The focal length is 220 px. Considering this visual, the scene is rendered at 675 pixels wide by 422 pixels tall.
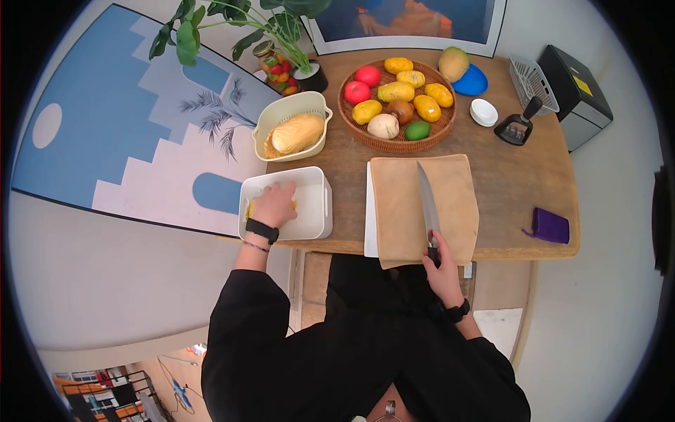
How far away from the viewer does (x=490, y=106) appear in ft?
1.512

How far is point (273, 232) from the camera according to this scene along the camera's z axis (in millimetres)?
389

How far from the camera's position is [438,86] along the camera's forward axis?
49.0 cm

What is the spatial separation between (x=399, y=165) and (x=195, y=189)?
0.523m

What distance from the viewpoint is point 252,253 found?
0.378 meters

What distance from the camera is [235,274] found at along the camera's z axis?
1.230 feet

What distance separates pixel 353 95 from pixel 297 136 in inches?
7.95

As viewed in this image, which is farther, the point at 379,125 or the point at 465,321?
the point at 379,125

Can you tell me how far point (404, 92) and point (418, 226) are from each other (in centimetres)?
37.3

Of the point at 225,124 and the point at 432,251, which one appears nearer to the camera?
the point at 432,251

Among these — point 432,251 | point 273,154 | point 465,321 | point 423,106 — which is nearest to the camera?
point 465,321

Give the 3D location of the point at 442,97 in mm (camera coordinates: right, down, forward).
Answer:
(284, -343, 478)

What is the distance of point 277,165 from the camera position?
641 mm

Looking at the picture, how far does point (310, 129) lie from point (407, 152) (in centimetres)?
27.3

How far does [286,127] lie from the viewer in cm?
54.3

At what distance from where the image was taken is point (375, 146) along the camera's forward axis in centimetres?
55.9

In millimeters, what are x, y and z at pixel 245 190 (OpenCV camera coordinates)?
(-262, -86, 557)

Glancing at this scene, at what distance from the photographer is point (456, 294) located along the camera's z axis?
0.372 m

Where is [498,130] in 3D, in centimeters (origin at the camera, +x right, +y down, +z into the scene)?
(47.0, -26.8, 46.8)

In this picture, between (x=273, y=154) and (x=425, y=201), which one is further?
(x=273, y=154)

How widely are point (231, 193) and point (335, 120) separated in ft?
1.238

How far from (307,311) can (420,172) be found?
1120 mm

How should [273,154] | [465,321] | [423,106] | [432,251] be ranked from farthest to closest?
[273,154] > [423,106] > [432,251] > [465,321]
